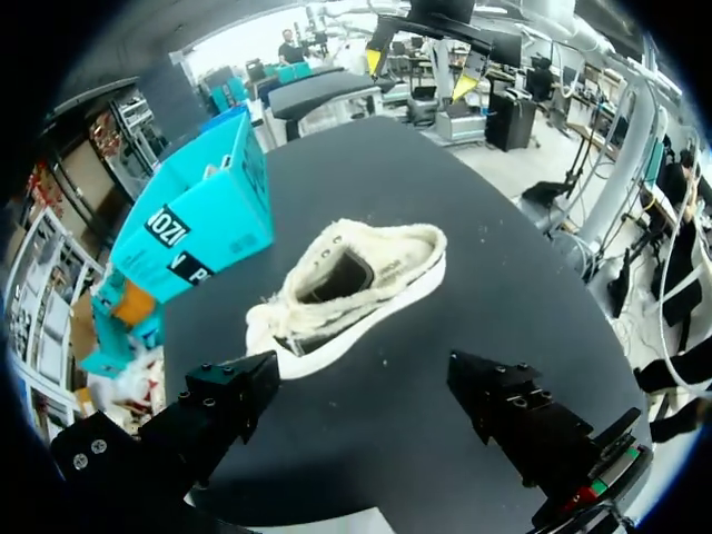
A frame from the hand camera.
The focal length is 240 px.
the spot at pixel x=389, y=229 distance to camera:
28.1 centimeters
Euclidean distance the spot at pixel x=389, y=229 to the spot at pixel x=293, y=220:
19.6 centimeters
camera proximity the spot at pixel x=319, y=359 vs the spot at pixel x=293, y=220:
The spot at pixel x=319, y=359
proximity winner the spot at pixel x=486, y=215 vs the spot at pixel x=486, y=121:
The spot at pixel x=486, y=215
range the spot at pixel x=486, y=215 to the spot at pixel x=319, y=359:
32.7 centimeters
deeper of the spot at pixel x=511, y=167 and the spot at pixel x=200, y=203:
The spot at pixel x=511, y=167
